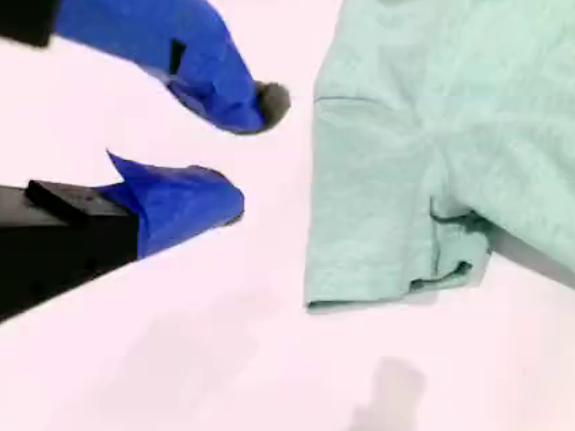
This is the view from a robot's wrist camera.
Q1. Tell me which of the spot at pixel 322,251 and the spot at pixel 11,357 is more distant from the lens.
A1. spot at pixel 11,357

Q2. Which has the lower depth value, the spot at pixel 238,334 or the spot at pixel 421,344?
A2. spot at pixel 421,344

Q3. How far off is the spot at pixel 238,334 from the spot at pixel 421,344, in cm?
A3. 6.9

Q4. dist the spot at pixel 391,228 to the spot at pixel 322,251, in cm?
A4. 2.5

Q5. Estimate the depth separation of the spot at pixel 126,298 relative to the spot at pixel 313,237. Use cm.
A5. 5.6

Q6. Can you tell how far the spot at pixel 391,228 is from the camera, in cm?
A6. 17.5

